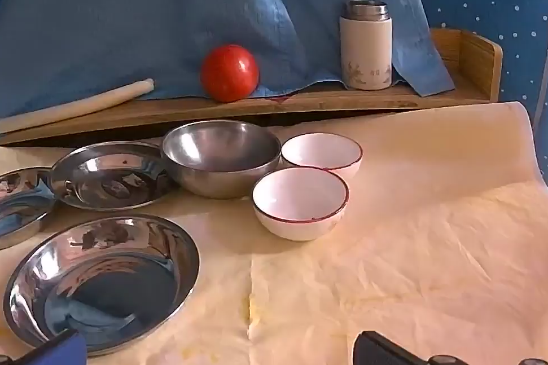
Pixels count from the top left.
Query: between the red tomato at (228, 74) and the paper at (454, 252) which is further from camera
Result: red tomato
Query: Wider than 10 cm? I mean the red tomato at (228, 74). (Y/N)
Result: N
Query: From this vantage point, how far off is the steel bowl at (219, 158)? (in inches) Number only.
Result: 18.2
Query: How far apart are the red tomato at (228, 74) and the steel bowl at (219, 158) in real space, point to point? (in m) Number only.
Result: 0.101
